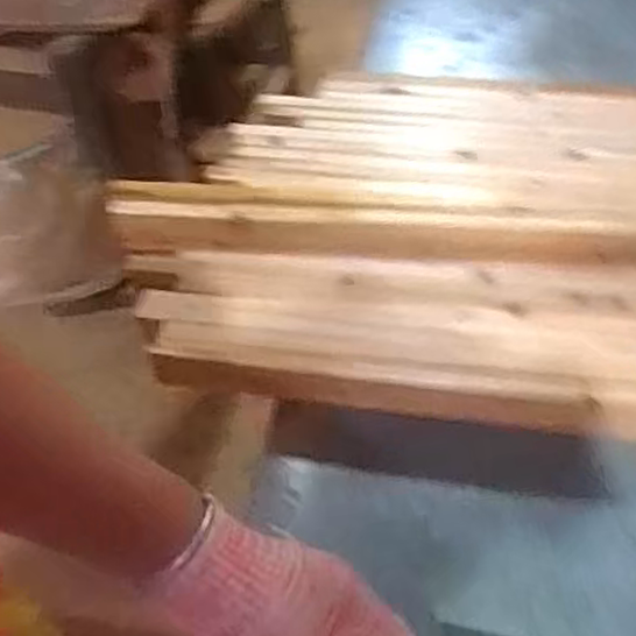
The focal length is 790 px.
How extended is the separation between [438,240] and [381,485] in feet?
0.706

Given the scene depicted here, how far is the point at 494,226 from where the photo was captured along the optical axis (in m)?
0.677

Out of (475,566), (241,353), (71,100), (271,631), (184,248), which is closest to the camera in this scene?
(271,631)

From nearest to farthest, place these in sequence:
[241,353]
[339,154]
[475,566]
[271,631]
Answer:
1. [271,631]
2. [475,566]
3. [241,353]
4. [339,154]

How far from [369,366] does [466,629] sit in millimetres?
204

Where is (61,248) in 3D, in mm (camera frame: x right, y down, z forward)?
(-423, -121, 1354)

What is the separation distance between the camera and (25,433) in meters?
0.438

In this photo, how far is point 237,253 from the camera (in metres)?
0.746

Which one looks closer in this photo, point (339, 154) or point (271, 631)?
point (271, 631)

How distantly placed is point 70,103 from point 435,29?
60.3cm

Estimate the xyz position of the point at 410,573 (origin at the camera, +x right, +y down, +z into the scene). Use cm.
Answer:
(7.0, 18.4, 59.7)

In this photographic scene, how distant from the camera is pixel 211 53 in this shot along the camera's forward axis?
2.003 metres

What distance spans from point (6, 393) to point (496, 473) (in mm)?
386

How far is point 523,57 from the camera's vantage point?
1.004 metres

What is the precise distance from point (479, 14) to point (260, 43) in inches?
41.30

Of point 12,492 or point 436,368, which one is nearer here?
point 12,492

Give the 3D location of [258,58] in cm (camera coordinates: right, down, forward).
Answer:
(-15.3, -67.5, 200.3)

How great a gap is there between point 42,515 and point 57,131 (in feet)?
3.167

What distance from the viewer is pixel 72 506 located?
45.1 cm

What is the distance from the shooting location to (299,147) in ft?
2.769

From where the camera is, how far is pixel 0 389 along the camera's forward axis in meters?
0.427

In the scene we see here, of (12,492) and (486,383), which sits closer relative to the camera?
(12,492)

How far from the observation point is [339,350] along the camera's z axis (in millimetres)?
665
